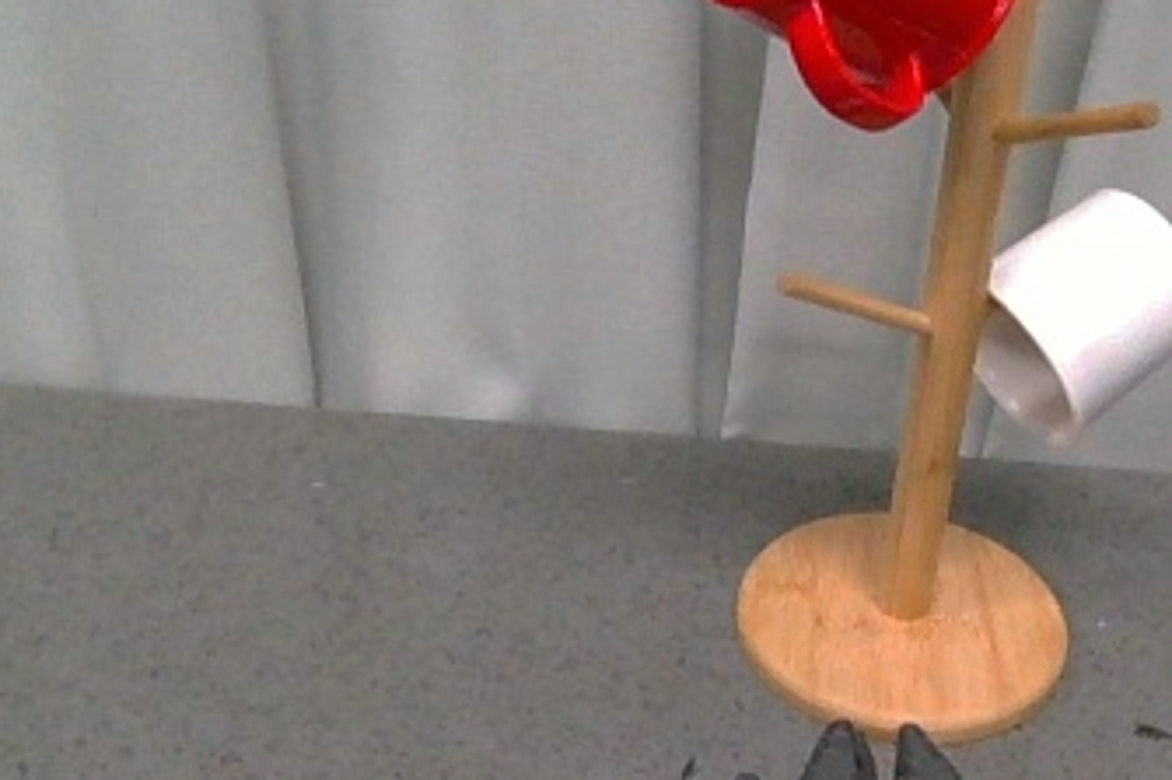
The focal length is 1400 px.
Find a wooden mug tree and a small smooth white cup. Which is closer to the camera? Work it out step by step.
Wooden mug tree: pixel (886, 620), depth ~ 54.4 cm
Small smooth white cup: pixel (1096, 295), depth ~ 46.9 cm
Compare the depths: 46.9 < 54.4
Answer: small smooth white cup
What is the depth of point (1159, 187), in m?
0.585
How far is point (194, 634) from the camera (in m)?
0.530
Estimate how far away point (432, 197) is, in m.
0.620
